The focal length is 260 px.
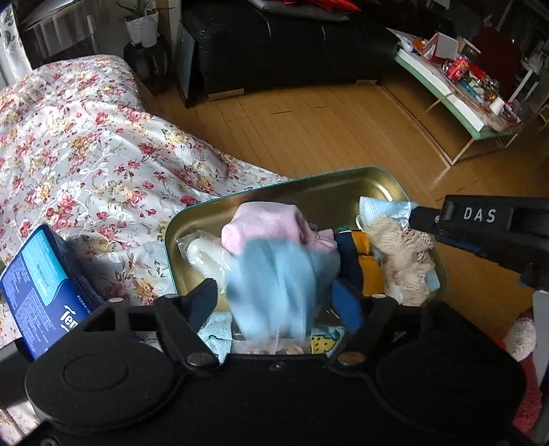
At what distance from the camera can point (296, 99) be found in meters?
0.981

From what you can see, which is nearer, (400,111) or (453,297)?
(453,297)

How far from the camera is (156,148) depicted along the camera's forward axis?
31.4 centimetres

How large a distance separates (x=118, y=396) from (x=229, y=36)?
906 mm

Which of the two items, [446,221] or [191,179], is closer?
[446,221]

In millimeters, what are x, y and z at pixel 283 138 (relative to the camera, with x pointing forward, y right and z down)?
(859, 21, -297)

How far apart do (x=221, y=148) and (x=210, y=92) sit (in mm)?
273

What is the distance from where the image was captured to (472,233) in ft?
0.297

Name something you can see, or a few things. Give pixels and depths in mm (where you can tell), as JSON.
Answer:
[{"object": "gold tin tray", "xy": [343, 192], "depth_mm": 315}, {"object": "blurred light-blue cloth", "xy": [275, 281], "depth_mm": 156}, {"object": "pink cloth", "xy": [264, 223], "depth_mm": 213}, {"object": "floral bedspread", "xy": [86, 154], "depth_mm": 278}, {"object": "blue box", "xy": [41, 288]}]

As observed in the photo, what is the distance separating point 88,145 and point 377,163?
87.9cm

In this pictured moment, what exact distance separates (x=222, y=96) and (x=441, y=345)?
1.043 meters

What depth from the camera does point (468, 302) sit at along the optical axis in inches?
26.20

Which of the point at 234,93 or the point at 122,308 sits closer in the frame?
the point at 122,308

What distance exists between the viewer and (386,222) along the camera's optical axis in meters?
0.247

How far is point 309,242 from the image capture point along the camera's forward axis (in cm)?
22.3

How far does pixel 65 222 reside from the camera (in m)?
0.231

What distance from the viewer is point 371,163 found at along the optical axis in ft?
2.854

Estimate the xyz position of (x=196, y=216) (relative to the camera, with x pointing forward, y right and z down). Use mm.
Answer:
(248, -81, -7)
